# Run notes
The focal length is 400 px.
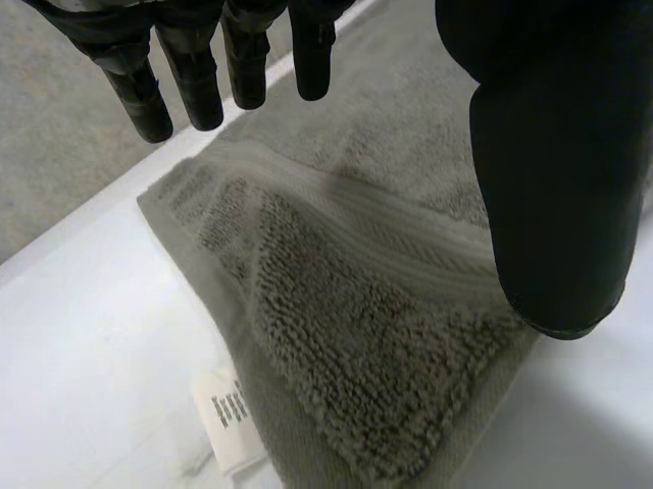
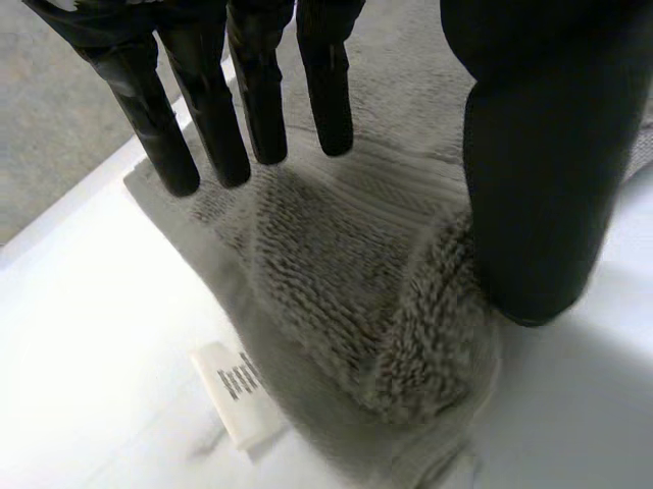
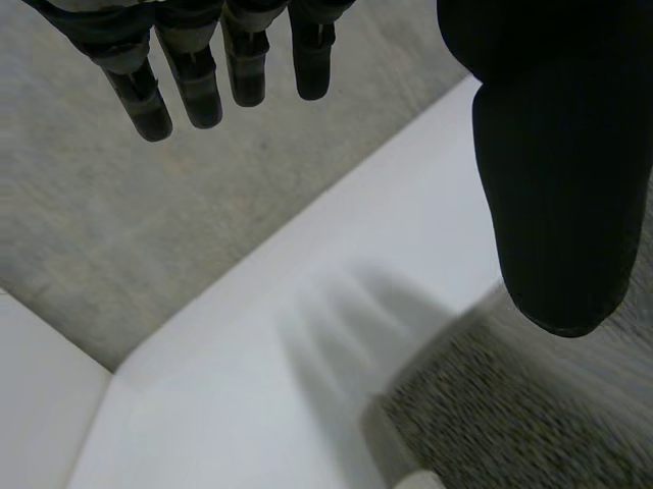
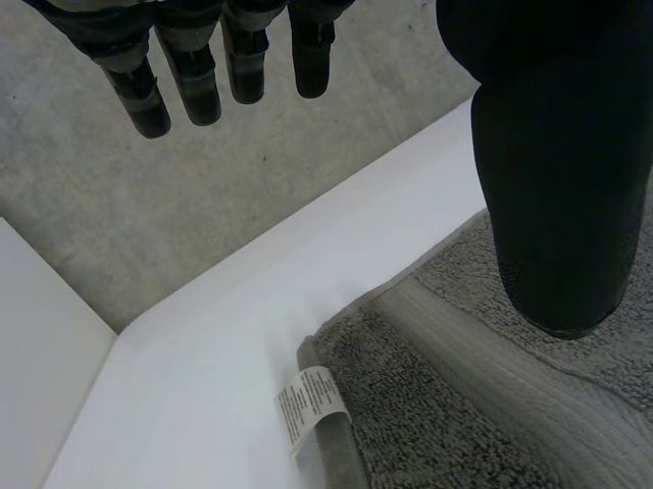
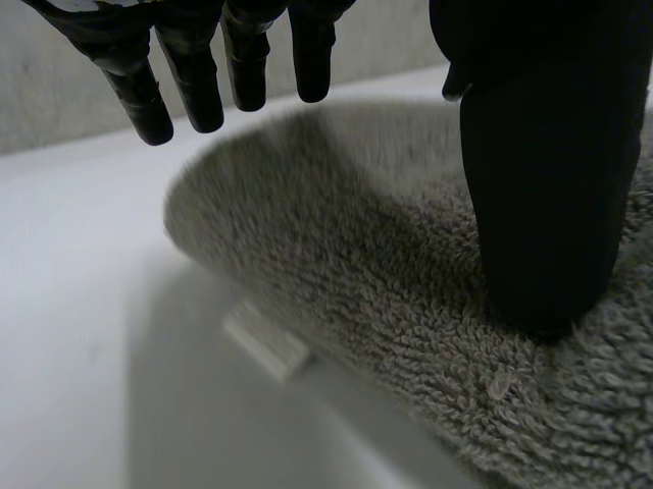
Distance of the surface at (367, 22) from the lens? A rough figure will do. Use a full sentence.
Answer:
The camera depth at the surface at (367, 22) is 0.69 metres.
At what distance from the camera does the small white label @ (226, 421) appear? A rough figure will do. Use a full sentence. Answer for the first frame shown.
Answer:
The z-distance from the camera to the small white label @ (226, 421) is 0.13 metres.
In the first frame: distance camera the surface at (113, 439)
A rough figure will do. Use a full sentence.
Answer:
The surface at (113, 439) sits 0.17 metres from the camera.
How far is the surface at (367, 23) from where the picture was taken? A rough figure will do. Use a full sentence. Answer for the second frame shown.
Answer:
The depth of the surface at (367, 23) is 0.30 metres.
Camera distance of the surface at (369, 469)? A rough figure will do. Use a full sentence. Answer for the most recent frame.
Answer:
The camera's distance to the surface at (369, 469) comes out to 0.23 metres.
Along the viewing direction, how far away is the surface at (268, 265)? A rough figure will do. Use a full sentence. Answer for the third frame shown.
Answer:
From where the picture was taken, the surface at (268, 265) is about 0.47 metres away.
